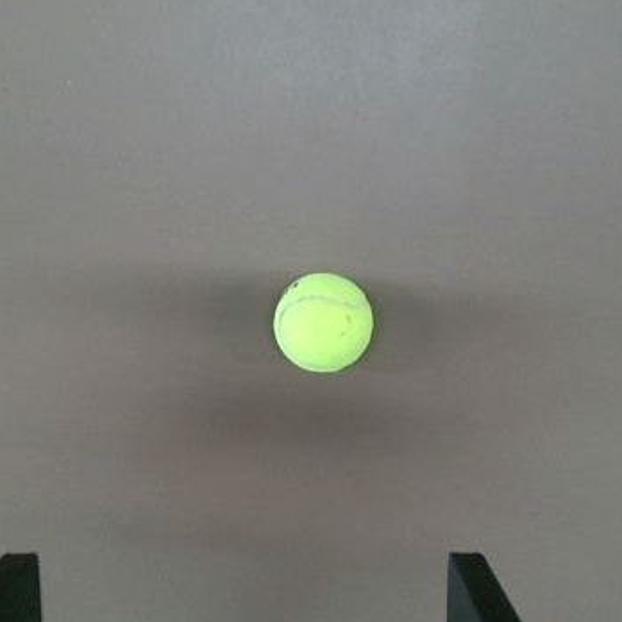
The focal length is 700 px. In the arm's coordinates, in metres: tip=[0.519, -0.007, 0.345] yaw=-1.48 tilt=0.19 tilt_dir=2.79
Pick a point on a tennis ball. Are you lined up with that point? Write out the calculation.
Tennis ball: at (322, 322)
Where the gripper would land: (310, 279)
Error right in the picture ≈ 0.009 m
Error up in the picture ≈ -0.026 m
Picture right, in the arm's axes = (cos(yaw), sin(yaw)) = (cos(-1.48), sin(-1.48)) = (0.091, -0.996)
Picture up, in the arm's axes = (-sin(yaw), cos(yaw)) = (0.996, 0.091)
Move = error right · picture right + error up · picture up = 0.009 · (0.091, -0.996) + (-0.026) · (0.996, 0.091) = (-0.025, -0.011) m
Goal = tip + move = (0.519, -0.007) + (-0.025, -0.011) = (0.494, -0.018) m
Length of the move = √((-0.025)² + (-0.011)²) = 0.027 m
Lined up (within 0.02 m)? 0.027 ≥ 0.02, so no
